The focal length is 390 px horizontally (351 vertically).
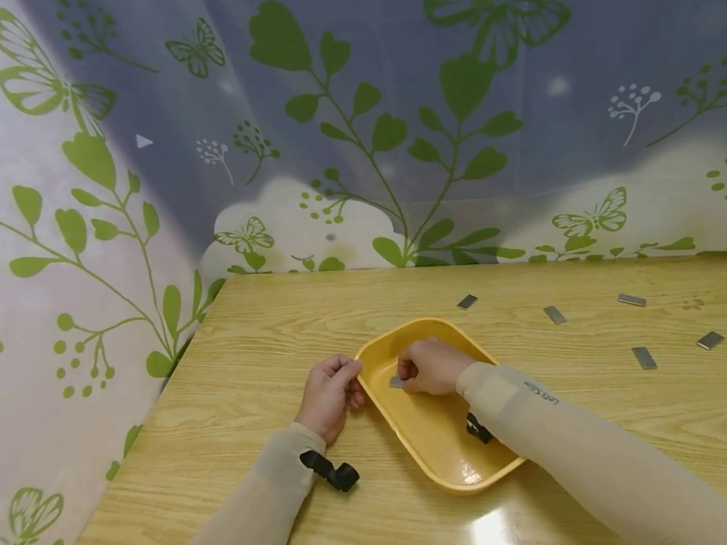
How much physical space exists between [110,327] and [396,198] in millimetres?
454

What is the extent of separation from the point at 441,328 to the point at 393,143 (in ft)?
0.99

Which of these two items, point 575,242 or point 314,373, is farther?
point 575,242

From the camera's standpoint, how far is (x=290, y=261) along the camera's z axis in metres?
0.80

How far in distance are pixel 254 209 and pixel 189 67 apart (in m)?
0.26

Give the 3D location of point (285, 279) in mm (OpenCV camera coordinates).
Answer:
(-158, 17, 810)

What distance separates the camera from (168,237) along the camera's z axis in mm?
668

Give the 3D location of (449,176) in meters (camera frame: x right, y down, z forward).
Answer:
(0.127, -0.157, 0.578)

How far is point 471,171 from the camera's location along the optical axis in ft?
1.86

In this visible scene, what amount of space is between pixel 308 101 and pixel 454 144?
20.9cm

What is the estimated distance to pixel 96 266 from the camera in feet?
1.72

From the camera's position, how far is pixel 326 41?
468mm

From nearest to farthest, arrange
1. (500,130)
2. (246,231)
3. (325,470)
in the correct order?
(325,470), (500,130), (246,231)

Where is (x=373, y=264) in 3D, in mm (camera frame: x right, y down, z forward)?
(20, -18, 783)

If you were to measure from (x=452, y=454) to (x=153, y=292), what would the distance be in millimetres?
515

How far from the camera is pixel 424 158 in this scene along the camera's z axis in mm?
561

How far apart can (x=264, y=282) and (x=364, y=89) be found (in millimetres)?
469

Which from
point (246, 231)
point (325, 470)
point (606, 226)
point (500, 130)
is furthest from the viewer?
point (246, 231)

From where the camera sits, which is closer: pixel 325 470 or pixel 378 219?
pixel 325 470

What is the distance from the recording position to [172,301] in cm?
67.2

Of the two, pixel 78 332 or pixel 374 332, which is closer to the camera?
pixel 78 332

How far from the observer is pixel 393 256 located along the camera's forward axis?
766mm

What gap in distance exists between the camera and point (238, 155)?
63.2 cm
